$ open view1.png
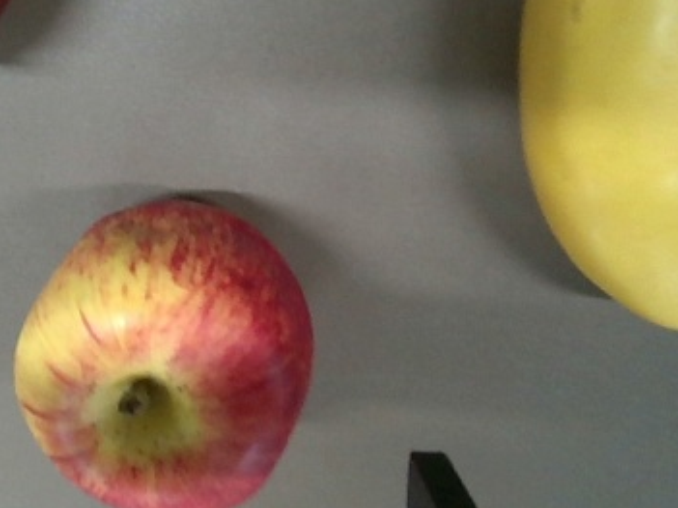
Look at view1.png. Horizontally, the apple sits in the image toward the left.
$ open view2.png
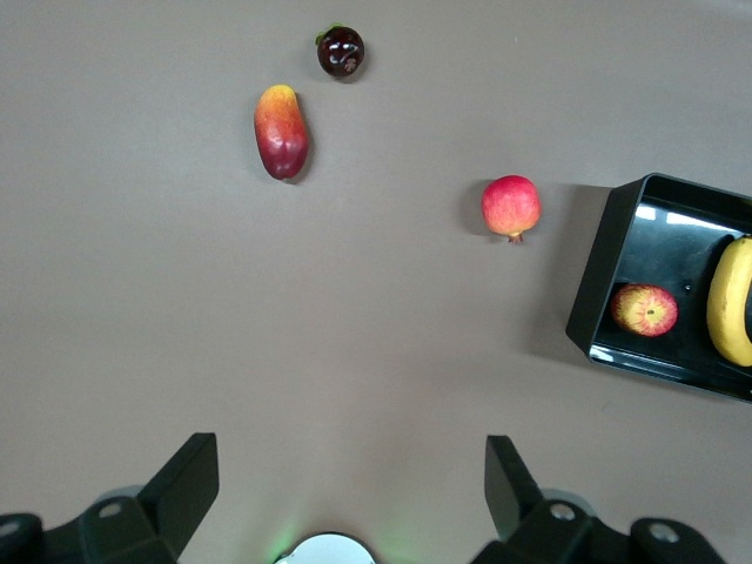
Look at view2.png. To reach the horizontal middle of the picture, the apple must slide left.
